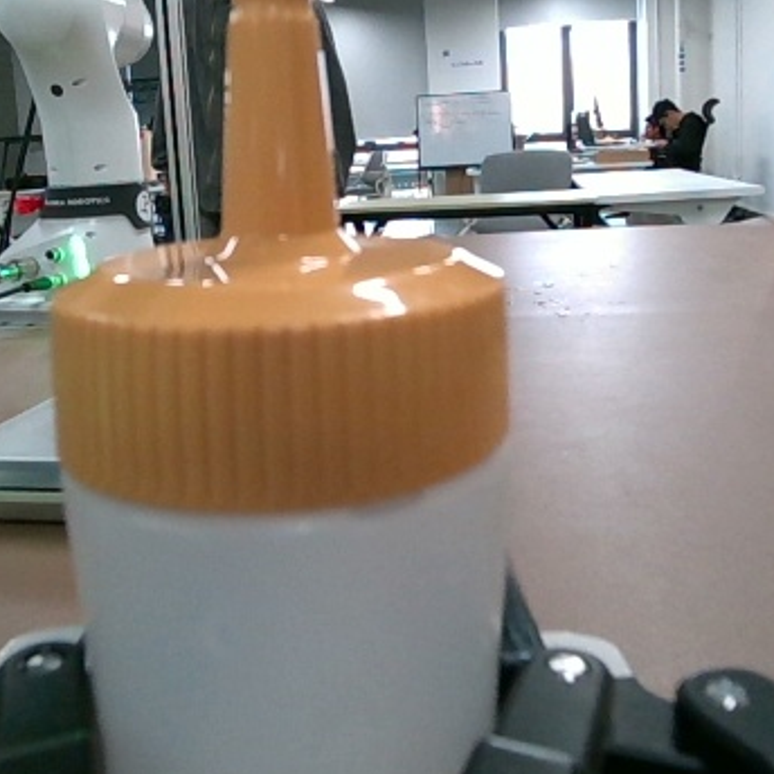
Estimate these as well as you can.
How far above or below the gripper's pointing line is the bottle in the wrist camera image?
Up 56mm
